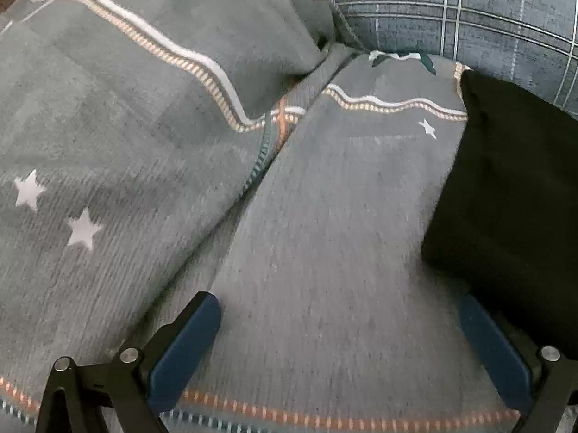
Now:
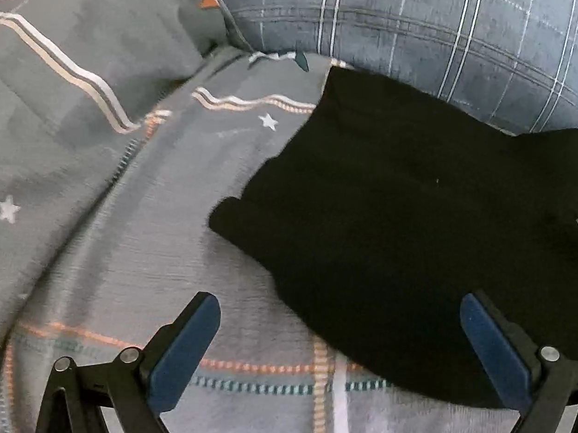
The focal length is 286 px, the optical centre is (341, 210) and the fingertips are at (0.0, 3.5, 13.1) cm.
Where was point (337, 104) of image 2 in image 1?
[483, 112]
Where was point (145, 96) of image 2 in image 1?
[263, 90]
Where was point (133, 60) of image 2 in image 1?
[246, 45]
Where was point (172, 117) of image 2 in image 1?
[306, 116]
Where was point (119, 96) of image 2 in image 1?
[236, 84]
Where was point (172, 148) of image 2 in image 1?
[321, 154]
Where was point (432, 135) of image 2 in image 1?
[577, 151]
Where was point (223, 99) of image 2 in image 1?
[361, 98]
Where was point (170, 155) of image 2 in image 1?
[318, 163]
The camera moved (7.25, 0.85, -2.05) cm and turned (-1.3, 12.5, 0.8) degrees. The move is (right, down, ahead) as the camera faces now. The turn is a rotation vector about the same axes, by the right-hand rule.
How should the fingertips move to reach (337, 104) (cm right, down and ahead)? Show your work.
Same point in image 1: (483, 112)
Lens distortion: too large to triangulate
Depth ≈ 23.3 cm
Right of the camera ≈ -0.3 cm
Down from the camera ≈ -9.1 cm
From the fingertips = (right, down, depth) - fingertips = (-0.3, -9.1, 23.3) - (0.0, 3.5, 13.1) = (-0.3, -12.6, 10.2) cm
Is that point where the fingertips would close? no
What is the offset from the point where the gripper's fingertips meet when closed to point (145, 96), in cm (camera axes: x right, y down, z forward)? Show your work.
Same point in image 1: (263, 90)
Lens distortion: too large to triangulate
Depth ≈ 18.4 cm
Right of the camera ≈ -16.5 cm
Down from the camera ≈ -9.5 cm
From the fingertips = (right, down, depth) - fingertips = (-16.5, -9.5, 18.4) - (0.0, 3.5, 13.1) = (-16.5, -13.0, 5.3) cm
Is that point where the fingertips would close? no
